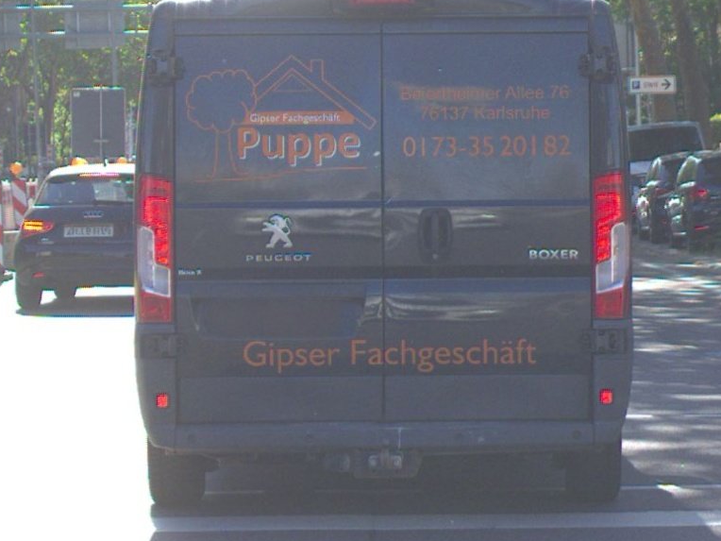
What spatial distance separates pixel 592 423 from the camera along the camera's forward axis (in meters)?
12.7

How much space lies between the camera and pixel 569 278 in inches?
498

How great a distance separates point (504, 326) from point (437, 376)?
12.8 inches

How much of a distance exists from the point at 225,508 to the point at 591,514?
1.55 meters

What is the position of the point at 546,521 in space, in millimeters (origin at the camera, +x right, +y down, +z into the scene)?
(757, 1012, 13139)

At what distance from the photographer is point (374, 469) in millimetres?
12638

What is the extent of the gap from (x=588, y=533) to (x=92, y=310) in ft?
59.3

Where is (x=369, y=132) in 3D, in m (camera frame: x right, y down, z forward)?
(0.04, -0.53, 12.63)

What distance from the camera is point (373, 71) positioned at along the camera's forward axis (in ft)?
41.4

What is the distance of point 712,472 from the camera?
1502 cm

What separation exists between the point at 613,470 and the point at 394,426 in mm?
1072

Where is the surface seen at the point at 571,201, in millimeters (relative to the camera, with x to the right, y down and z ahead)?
(823, -268, 12608)

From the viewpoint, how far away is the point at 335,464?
13.6 m

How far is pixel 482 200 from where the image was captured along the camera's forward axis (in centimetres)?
1260

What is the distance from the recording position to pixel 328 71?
41.4ft

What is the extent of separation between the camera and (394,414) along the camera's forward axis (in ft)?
41.6

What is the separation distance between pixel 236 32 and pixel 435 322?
1.37 meters

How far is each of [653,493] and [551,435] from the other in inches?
62.0
